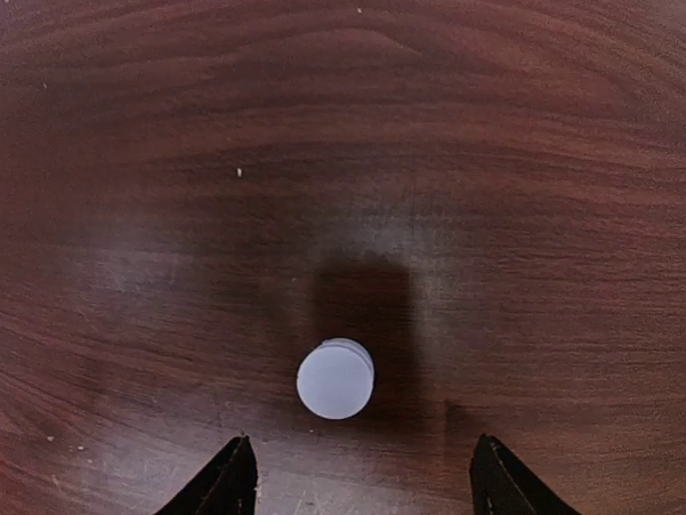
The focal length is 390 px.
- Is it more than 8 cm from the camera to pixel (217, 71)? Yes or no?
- Yes
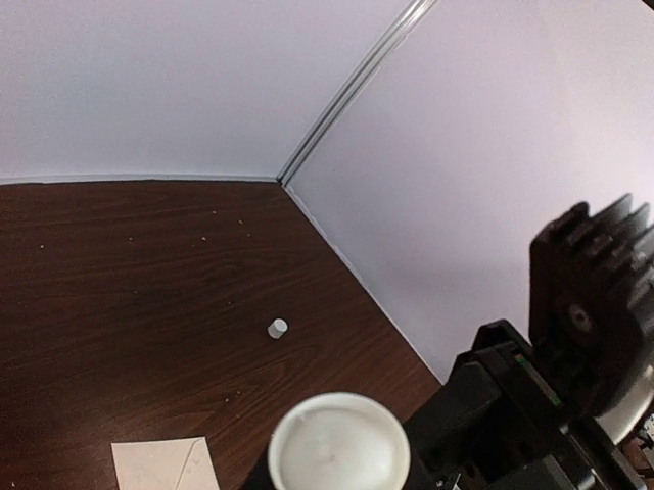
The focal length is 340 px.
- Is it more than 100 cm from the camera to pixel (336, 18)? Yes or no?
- No
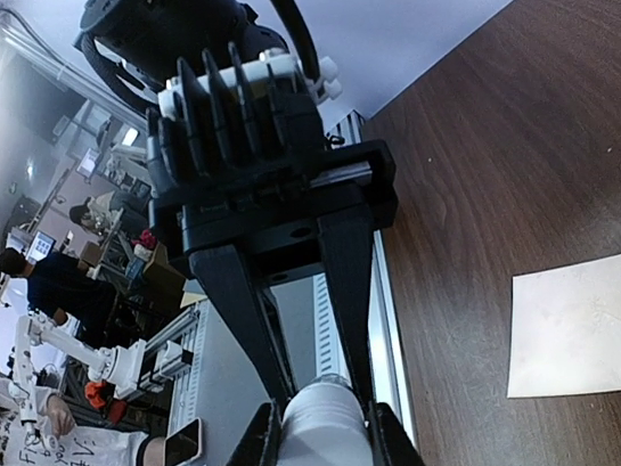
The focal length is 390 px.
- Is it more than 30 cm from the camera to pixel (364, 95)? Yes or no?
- Yes
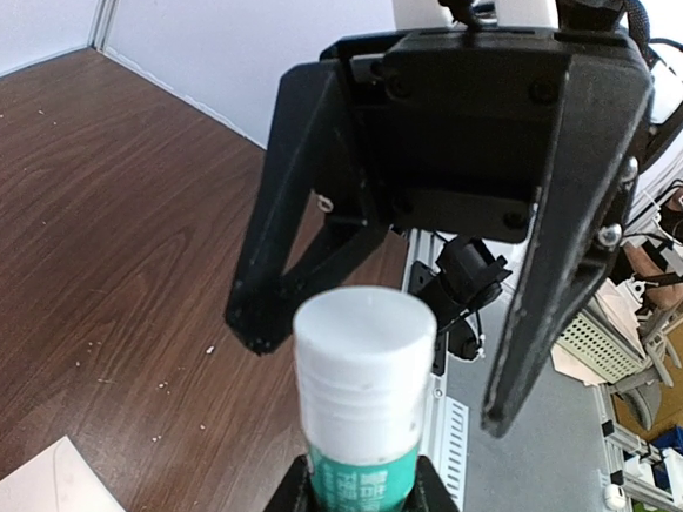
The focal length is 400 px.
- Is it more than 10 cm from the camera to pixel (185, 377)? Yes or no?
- Yes
